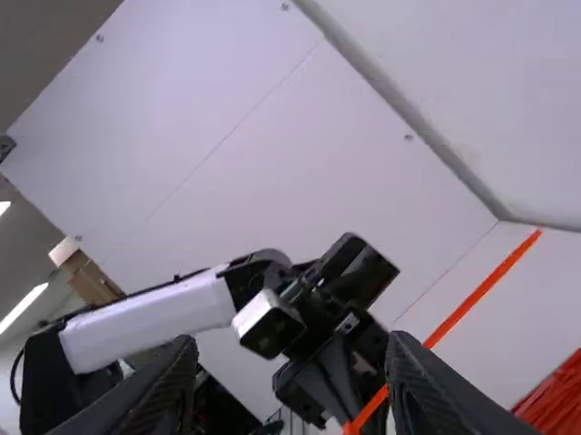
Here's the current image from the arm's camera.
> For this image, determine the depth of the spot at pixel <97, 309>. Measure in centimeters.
About 38.0cm
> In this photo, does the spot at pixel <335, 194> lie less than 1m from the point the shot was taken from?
Yes
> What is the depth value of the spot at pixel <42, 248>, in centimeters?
About 311.9cm
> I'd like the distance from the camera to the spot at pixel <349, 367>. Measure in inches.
About 10.2in
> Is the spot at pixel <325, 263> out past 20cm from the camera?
Yes
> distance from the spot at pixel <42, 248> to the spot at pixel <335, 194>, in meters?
About 3.258m
